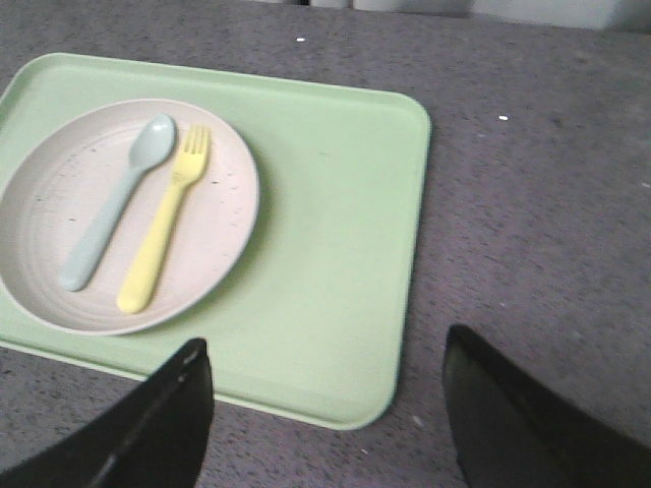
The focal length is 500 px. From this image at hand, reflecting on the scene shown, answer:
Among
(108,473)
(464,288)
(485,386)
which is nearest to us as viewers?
(108,473)

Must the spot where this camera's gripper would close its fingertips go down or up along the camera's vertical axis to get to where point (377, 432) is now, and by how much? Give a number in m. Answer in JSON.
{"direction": "down", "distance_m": 0.092}

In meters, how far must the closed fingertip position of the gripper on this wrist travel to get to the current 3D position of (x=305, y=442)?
0.218

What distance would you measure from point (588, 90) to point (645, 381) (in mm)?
242

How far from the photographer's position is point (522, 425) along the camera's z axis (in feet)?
0.245

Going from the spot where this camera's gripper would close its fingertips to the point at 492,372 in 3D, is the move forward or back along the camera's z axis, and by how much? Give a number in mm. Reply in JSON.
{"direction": "back", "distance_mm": 27}

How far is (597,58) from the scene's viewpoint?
0.444 metres

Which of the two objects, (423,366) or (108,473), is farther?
(423,366)

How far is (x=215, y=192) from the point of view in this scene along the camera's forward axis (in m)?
0.401

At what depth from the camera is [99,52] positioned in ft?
1.604

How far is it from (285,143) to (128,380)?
0.709 feet

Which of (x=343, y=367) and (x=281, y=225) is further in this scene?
(x=281, y=225)

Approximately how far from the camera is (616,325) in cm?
33.2

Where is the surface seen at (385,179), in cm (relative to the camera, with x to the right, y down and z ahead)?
(4.9, -4.2, 39.6)

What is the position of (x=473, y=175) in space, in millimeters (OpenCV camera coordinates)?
(119, -45, 394)

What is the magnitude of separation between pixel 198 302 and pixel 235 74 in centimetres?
21.0

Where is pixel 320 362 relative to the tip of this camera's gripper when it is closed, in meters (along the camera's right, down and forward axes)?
(-0.004, 0.054, 0.215)

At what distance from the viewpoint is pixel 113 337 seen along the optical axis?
0.349 metres

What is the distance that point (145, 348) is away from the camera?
344mm

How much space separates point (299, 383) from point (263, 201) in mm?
145

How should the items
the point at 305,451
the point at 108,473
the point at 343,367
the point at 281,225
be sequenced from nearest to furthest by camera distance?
the point at 108,473
the point at 305,451
the point at 343,367
the point at 281,225

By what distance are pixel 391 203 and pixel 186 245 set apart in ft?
0.521

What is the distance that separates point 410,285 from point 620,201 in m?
0.171

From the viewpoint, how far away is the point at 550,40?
458mm

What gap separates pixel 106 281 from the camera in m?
0.369

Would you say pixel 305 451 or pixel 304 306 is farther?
pixel 304 306

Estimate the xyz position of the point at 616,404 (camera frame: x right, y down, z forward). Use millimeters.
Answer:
(180, 105, 309)
